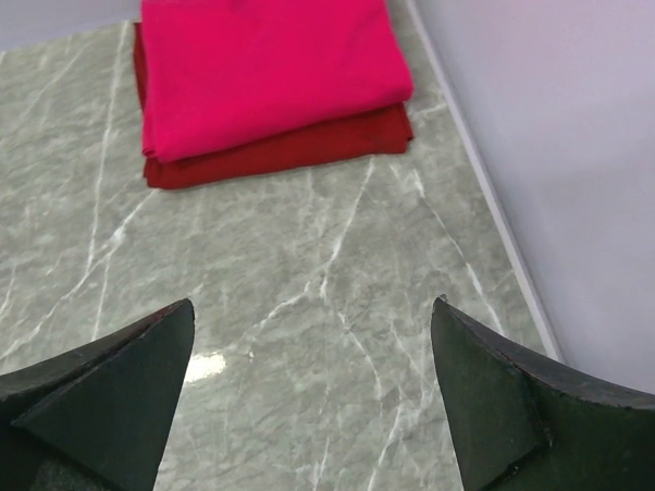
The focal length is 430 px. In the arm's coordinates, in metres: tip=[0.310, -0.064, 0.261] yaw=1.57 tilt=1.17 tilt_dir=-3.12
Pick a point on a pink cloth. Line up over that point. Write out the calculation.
Pink cloth: at (243, 71)
Where the gripper would land: (337, 359)
Offset right in the image ~ -0.089 m
Offset up in the image ~ 0.270 m
Image right, in the arm's axes = (cos(yaw), sin(yaw)) = (cos(1.57), sin(1.57)) = (0.001, 1.000)
Image up, in the arm's axes = (-sin(yaw), cos(yaw)) = (-1.000, 0.001)
Move = offset right * image right + offset up * image up = -0.089 * (0.001, 1.000) + 0.270 * (-1.000, 0.001) = (-0.270, -0.089) m
New position = tip + move = (0.310, -0.064) + (-0.270, -0.089) = (0.040, -0.153) m
Length of the move = sqrt((-0.270)**2 + (-0.089)**2) = 0.284 m
Already lined up (within 0.02 m)? 0.284 >= 0.02, so no
